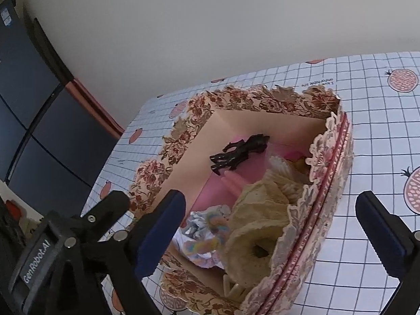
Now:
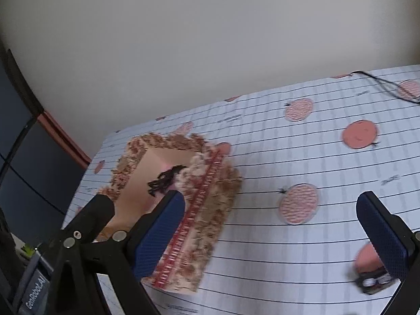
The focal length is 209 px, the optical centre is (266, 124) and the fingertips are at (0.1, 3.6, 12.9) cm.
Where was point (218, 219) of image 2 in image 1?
[333, 209]
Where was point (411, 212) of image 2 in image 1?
out of view
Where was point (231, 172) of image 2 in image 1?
[350, 145]
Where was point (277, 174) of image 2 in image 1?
[396, 152]
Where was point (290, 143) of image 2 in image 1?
[403, 116]
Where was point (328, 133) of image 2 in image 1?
out of view
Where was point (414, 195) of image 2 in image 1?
out of view
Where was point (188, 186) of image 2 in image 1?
[321, 164]
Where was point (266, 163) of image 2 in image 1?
[380, 138]
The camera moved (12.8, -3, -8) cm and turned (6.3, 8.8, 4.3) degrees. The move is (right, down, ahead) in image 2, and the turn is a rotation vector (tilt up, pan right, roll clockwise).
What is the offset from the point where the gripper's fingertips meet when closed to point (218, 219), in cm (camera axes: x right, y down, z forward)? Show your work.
In image 1: (333, 209)
Lens distortion: too large to triangulate
Depth by eye ≈ 31.3 cm
Right of the camera ≈ -7.8 cm
Down from the camera ≈ 15.6 cm
From the fingertips = (right, down, depth) − fingertips = (-7.8, 15.6, 31.3) − (0.1, 3.6, 12.9) = (-7.9, 12.0, 18.4) cm
Is that point where the fingertips would close? no
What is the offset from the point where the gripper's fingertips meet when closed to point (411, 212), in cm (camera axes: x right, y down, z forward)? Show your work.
In image 1: out of view, so can't triangulate
Depth by eye ≈ 21.5 cm
Right of the camera ≈ 19.9 cm
Down from the camera ≈ 11.9 cm
From the fingertips = (right, down, depth) − fingertips = (19.9, 11.9, 21.5) − (0.1, 3.6, 12.9) = (19.8, 8.3, 8.6) cm
Is that point where the fingertips would close? no
